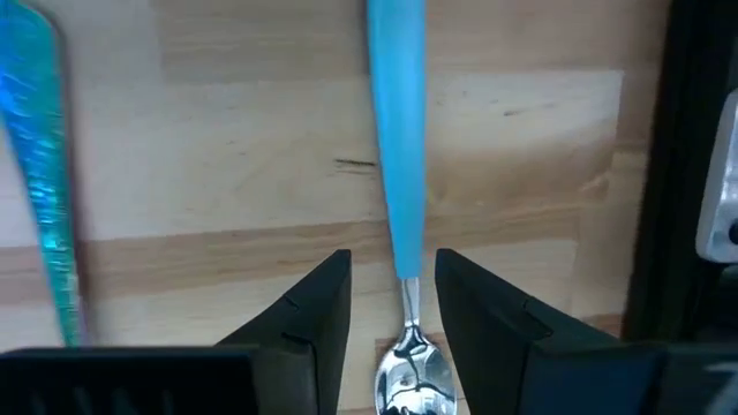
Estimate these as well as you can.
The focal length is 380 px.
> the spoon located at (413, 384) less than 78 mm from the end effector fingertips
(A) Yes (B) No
A
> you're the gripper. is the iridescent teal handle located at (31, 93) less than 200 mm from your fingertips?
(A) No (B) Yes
B
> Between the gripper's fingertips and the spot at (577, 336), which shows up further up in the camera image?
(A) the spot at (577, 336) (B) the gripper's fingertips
B
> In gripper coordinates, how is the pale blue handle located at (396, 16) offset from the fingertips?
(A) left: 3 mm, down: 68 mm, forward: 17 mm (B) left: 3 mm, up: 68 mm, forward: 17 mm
B
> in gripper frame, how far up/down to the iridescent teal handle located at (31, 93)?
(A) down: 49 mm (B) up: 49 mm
B
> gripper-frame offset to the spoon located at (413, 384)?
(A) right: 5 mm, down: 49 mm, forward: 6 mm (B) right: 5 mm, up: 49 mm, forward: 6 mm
A
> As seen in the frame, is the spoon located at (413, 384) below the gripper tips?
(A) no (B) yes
B
